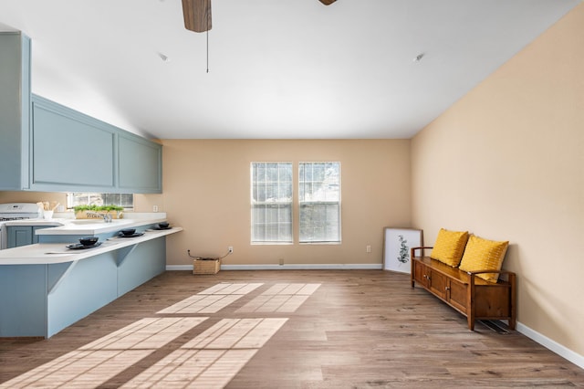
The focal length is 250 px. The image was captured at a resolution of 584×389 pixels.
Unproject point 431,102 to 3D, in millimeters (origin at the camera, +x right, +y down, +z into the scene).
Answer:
(1956, -1289, 3580)

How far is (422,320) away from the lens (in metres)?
2.84

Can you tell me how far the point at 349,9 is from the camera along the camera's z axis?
2094 mm

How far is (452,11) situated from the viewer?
83.0 inches

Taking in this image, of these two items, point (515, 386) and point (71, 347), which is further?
point (71, 347)

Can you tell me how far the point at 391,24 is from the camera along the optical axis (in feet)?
7.39

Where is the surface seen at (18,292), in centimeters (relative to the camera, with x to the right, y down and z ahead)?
(-267, 96, 248)

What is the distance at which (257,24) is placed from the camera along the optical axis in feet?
7.32

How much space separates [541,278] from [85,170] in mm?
5025

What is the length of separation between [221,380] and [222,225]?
125 inches

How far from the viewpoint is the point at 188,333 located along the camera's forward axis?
2.58 metres

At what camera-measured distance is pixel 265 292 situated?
12.1 ft

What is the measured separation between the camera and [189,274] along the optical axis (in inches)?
182

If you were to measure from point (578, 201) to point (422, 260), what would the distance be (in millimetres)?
1942

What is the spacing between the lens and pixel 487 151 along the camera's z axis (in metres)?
2.98

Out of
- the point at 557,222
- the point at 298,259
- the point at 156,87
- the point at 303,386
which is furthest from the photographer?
the point at 298,259

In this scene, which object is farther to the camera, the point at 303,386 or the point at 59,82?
the point at 59,82

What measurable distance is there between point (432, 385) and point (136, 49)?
3885mm

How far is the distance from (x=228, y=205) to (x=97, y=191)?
205cm

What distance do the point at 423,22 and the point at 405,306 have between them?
10.1 ft

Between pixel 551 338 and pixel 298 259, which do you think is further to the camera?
pixel 298 259

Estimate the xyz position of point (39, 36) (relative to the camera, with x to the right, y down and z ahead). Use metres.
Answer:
(-2.32, -1.44, 2.34)

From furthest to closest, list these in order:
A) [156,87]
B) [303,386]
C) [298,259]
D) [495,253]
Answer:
[298,259]
[156,87]
[495,253]
[303,386]
